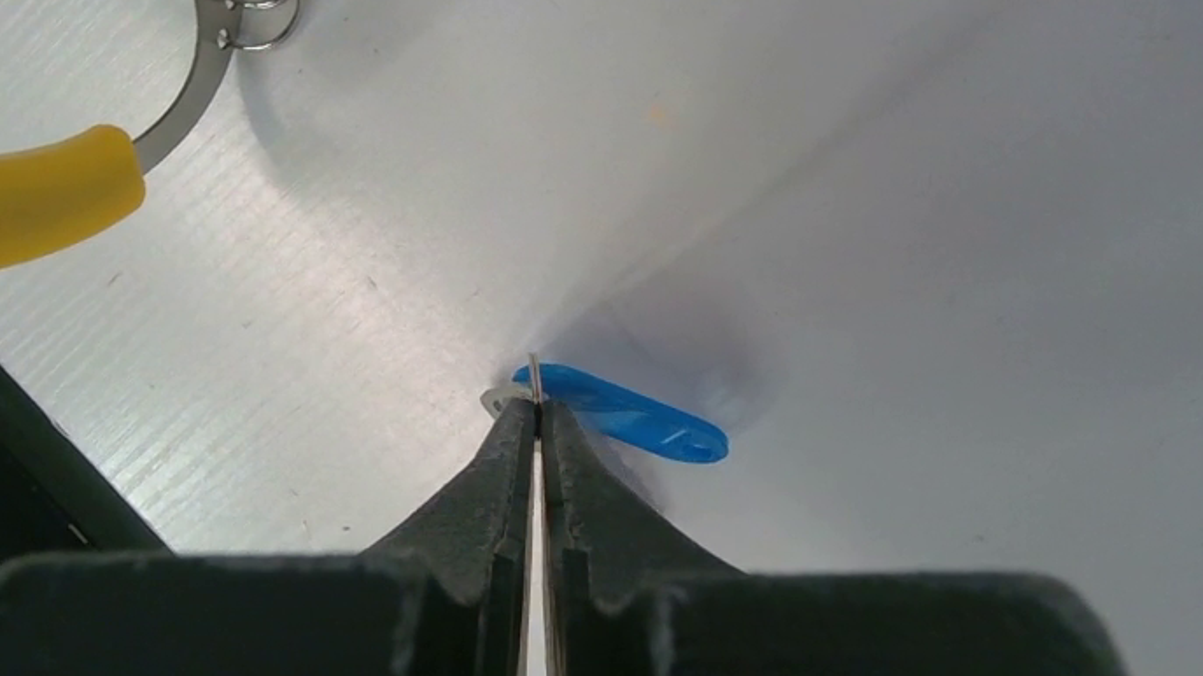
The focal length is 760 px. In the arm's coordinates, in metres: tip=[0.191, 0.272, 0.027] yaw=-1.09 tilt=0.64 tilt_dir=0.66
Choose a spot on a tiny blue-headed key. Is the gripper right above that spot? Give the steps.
Tiny blue-headed key: at (624, 414)
Where the gripper would land: (548, 381)
Offset right in the image ≈ 0.018 m
Offset up in the image ≈ -0.005 m
Image right, in the arm's axes = (cos(yaw), sin(yaw)) = (cos(-1.09), sin(-1.09)) = (0.462, -0.887)
Image up, in the arm's axes = (-sin(yaw), cos(yaw)) = (0.887, 0.462)
Move = offset right × image right + offset up × image up = 0.018 × (0.462, -0.887) + (-0.005) × (0.887, 0.462) = (0.004, -0.018) m
Target = tip + move = (0.191, 0.272) + (0.004, -0.018) = (0.195, 0.254) m
Distance to move = √(0.004² + (-0.018)²) = 0.018 m
Lined up (within 0.02 m)? 0.018 < 0.02, so yes
